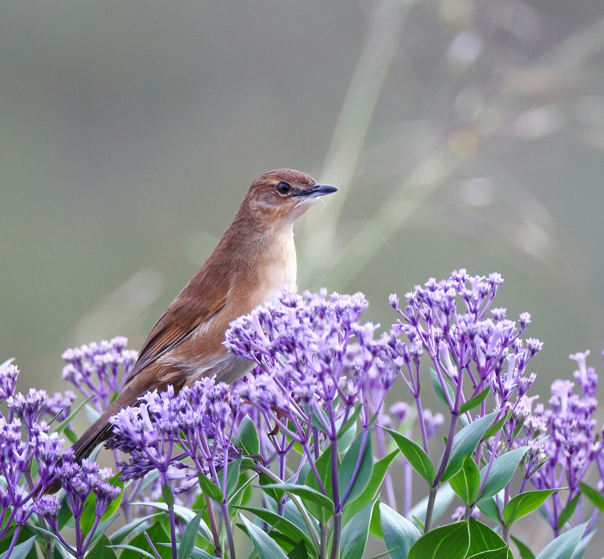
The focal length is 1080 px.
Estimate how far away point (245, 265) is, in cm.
47.2
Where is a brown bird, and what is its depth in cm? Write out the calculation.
Position in the image: (220, 296)
Endpoints: (80, 458), (310, 178)
Apparent span = sqrt((310 - 80)^2 + (458 - 178)^2) = 362 px
Physical span ≈ 15.6 cm
Distance from the camera = focal length * physical span / apparent span = 1080 * 15.6 / 362 = 46.5 cm
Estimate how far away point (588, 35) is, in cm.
60.7
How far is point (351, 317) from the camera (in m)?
0.332
